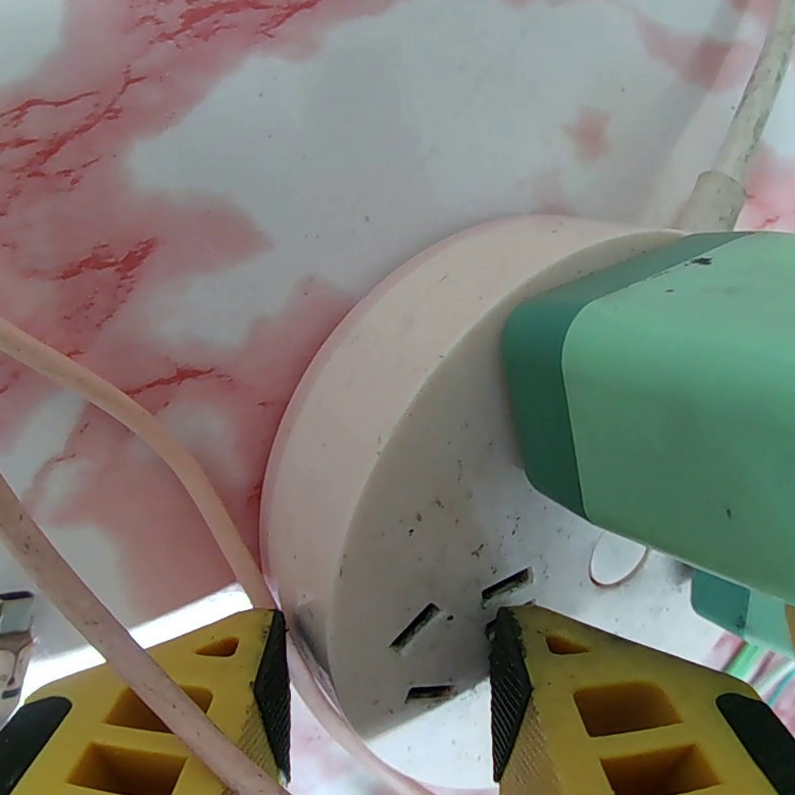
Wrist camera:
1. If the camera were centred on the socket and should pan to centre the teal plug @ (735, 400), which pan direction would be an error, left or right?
left
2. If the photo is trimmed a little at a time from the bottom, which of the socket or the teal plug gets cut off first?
the socket
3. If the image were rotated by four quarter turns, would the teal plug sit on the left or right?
right
